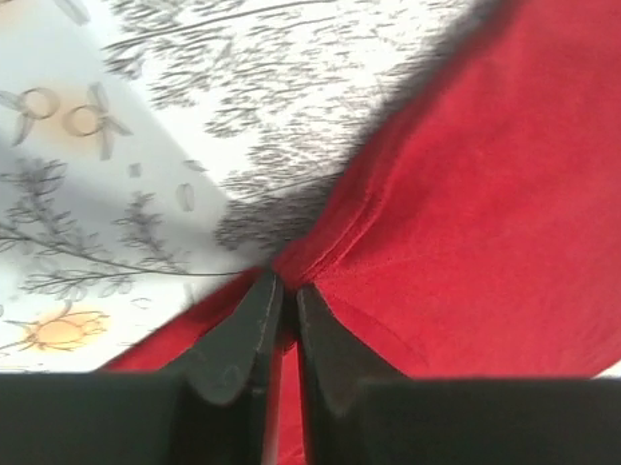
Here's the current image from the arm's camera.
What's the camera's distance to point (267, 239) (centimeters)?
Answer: 15.4 cm.
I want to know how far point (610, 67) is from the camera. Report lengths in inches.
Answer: 6.7 in.
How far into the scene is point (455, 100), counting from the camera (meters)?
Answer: 0.144 m.
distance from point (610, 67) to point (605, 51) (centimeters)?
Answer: 1.0 cm.
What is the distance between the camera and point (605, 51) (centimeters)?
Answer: 16.3 cm.
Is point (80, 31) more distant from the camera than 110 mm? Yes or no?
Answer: No.
